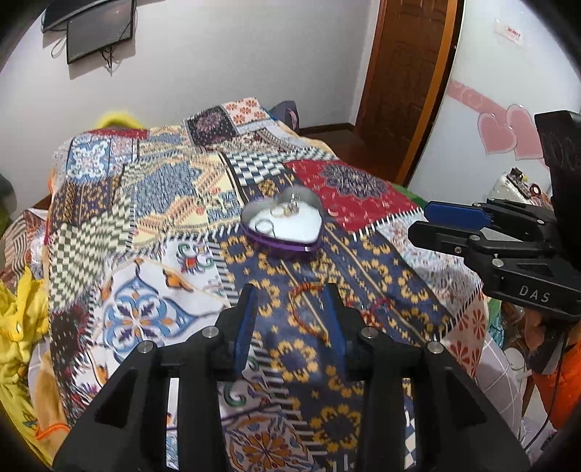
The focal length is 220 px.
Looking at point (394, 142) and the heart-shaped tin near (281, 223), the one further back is point (394, 142).
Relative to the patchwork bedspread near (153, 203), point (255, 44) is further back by 751 mm.
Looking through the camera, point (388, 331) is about 184 mm away.
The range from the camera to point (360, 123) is 1957 mm.
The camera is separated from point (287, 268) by 241 mm.
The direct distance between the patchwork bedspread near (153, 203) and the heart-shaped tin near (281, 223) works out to 203 mm.
